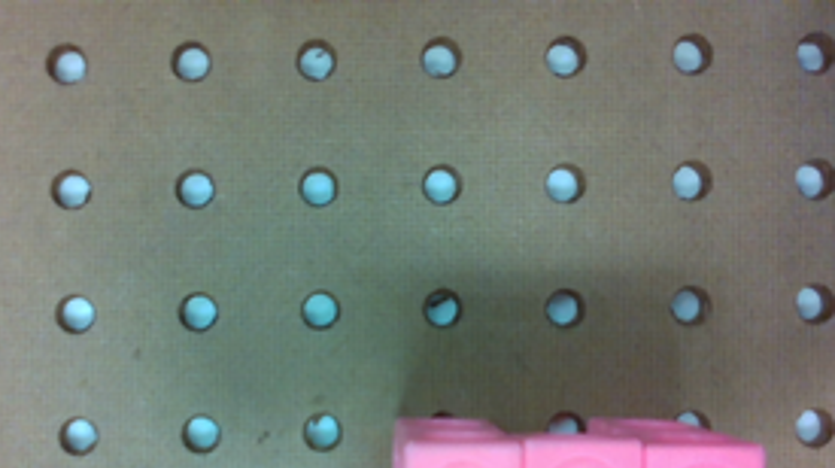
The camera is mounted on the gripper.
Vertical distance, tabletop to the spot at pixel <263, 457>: 0.0cm
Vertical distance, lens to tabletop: 19.2cm
